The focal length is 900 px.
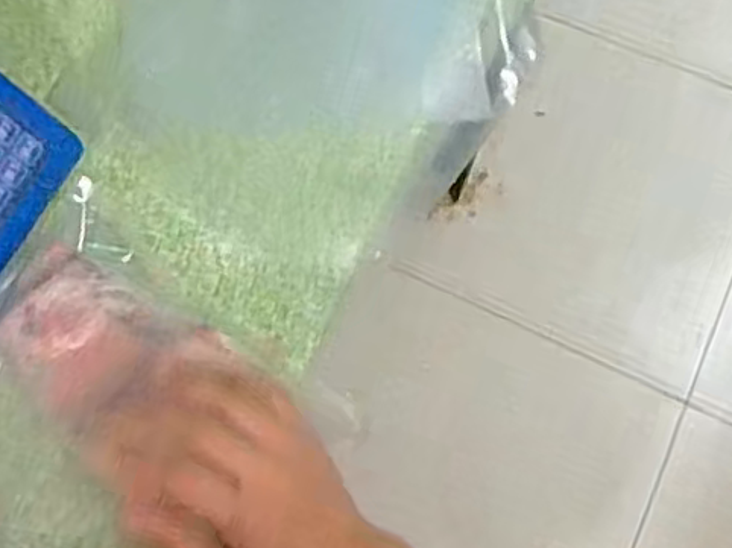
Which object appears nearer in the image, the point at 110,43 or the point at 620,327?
the point at 110,43

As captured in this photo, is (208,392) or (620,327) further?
(620,327)

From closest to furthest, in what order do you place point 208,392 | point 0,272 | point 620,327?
point 208,392
point 0,272
point 620,327

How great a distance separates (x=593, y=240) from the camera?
1.53 meters

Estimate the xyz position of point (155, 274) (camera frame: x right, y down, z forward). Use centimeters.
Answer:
(-13.5, 0.0, 56.1)

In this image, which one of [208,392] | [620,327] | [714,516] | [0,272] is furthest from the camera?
[620,327]

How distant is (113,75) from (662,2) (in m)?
1.55

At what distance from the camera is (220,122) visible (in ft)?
2.00

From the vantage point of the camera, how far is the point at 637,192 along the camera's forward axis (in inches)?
61.48

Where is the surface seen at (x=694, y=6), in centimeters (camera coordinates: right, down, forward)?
(64.7, -53.2, 187.9)

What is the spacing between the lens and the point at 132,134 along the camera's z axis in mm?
600

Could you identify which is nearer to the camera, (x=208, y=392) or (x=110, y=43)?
(x=208, y=392)

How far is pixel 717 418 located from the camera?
4.468 ft

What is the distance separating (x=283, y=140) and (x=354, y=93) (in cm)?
6.1

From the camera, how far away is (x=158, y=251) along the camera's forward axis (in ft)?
1.86

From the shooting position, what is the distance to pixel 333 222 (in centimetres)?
58.5

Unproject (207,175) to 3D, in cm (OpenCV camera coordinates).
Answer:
(-10.8, -6.6, 59.6)

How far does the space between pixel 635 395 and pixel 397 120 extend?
2.963 ft

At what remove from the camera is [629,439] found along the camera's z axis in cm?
135.2

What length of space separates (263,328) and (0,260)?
167 mm

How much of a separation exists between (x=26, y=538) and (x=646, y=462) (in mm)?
1051

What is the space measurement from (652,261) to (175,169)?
1.11 meters

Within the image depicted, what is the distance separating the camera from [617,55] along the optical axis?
5.400ft
